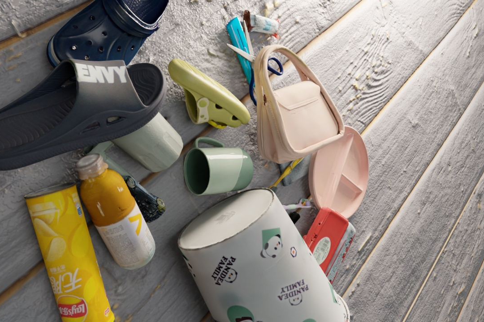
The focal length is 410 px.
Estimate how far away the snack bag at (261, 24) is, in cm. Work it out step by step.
Endpoints: (243, 19), (277, 30)
Actual size: about 7.6 cm
Size in pixels = sqrt((277 - 243)^2 + (30 - 19)^2) = 36 px
Distance = focal length * actual size / size in pixels = 410 * 7.6 / 36 = 86.6 cm
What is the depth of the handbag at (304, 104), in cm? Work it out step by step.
Endpoints: (282, 45), (282, 163)
Actual size: about 24.0 cm
Size in pixels = 163 - 45 = 118 px
Distance = focal length * actual size / size in pixels = 410 * 24.0 / 118 = 83.4 cm
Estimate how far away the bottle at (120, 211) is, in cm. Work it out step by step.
Endpoints: (86, 155), (141, 266)
Actual size: about 18.4 cm
Size in pixels = sqrt((141 - 86)^2 + (266 - 155)^2) = 124 px
Distance = focal length * actual size / size in pixels = 410 * 18.4 / 124 = 60.8 cm
